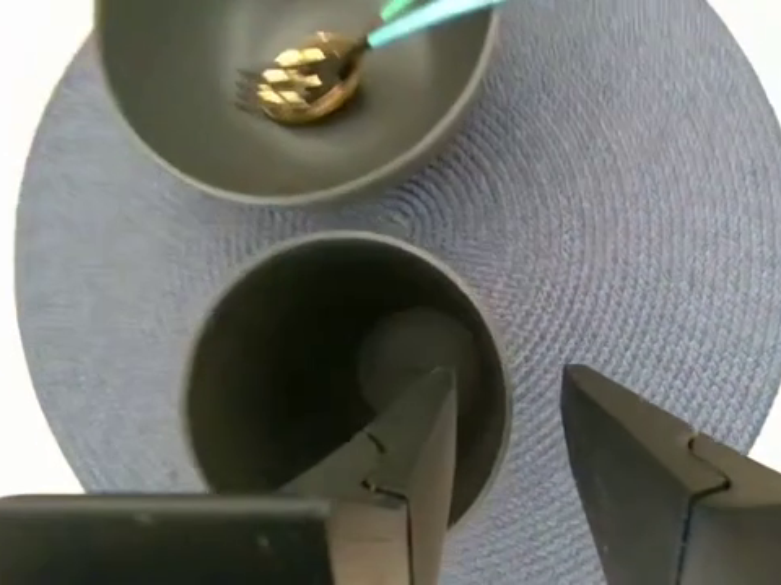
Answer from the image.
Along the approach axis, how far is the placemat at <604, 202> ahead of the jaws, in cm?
about 15.1 centimetres
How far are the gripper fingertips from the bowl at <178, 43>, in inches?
about 8.3 inches
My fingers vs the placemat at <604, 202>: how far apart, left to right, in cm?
right: 5.9 centimetres
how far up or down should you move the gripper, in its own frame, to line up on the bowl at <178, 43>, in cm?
up: 7.9 centimetres
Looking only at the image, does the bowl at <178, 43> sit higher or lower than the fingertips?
higher
